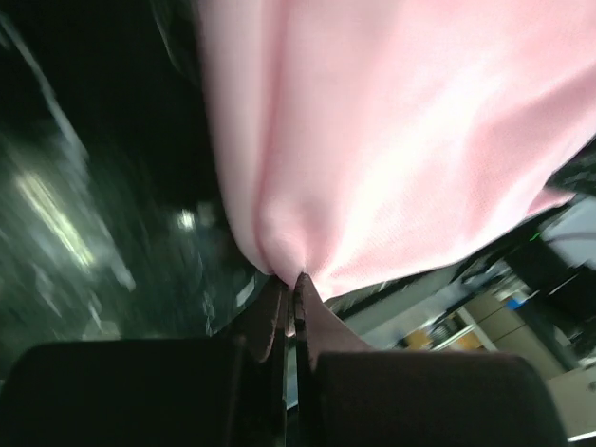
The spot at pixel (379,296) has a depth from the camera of 13.8 in.
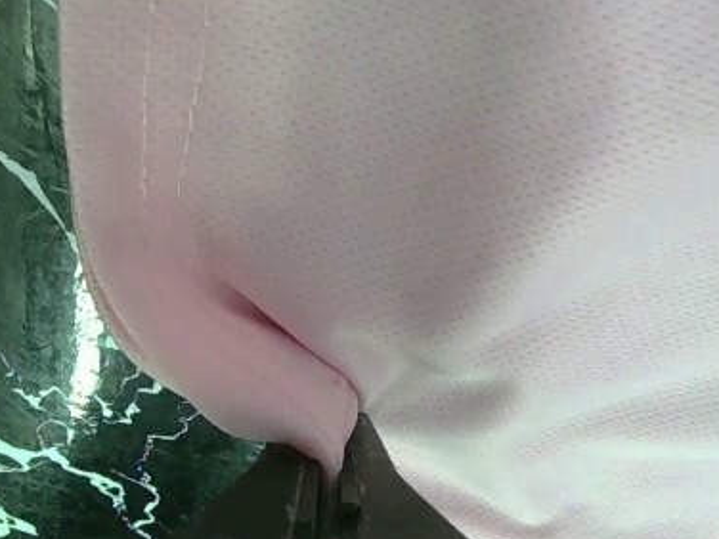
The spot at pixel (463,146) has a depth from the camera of 4.1 in.
